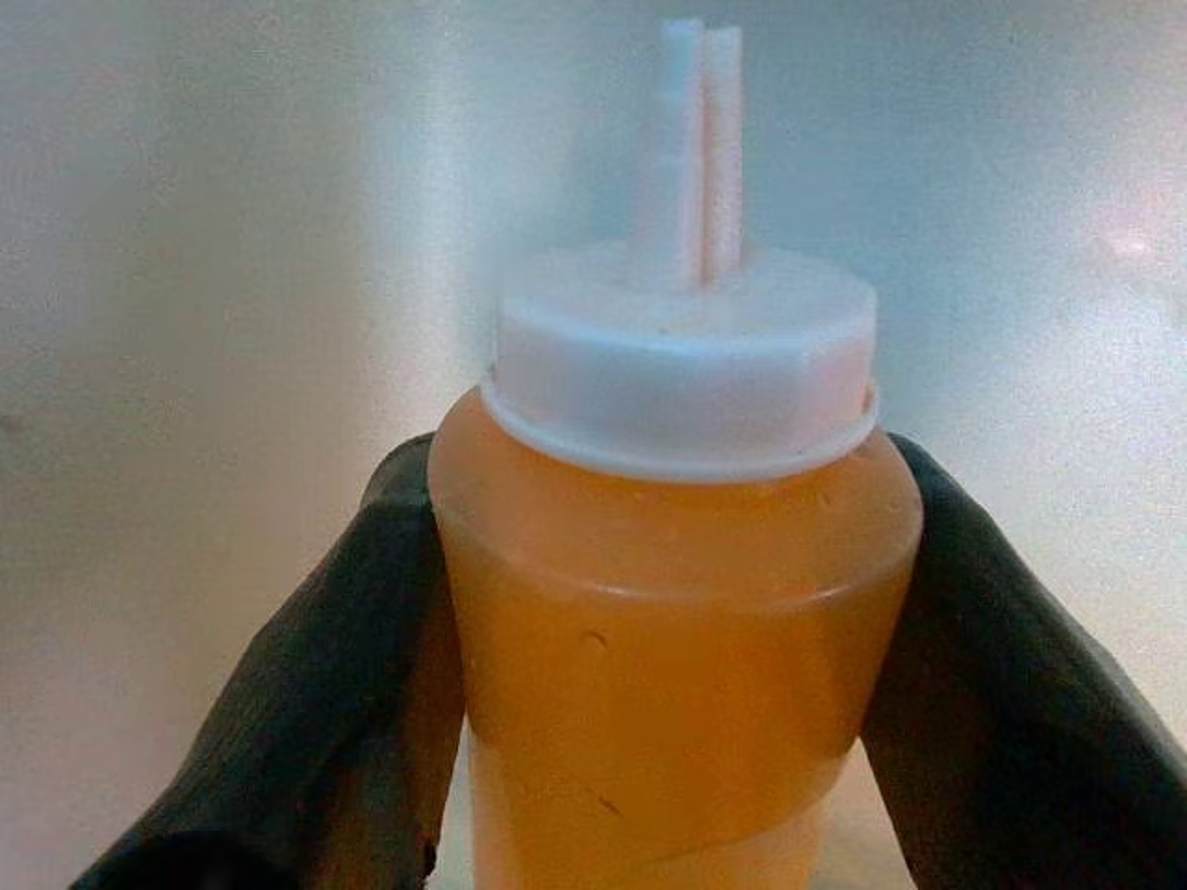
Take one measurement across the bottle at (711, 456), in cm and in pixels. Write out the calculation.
Real span ≈ 4.4 cm
Opposite edges: (432, 489), (885, 437)
Apparent span = √((885 - 432)² + (489 - 437)²) = 456 px
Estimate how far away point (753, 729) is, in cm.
6.3
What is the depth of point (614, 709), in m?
0.062
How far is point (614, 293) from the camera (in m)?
0.064
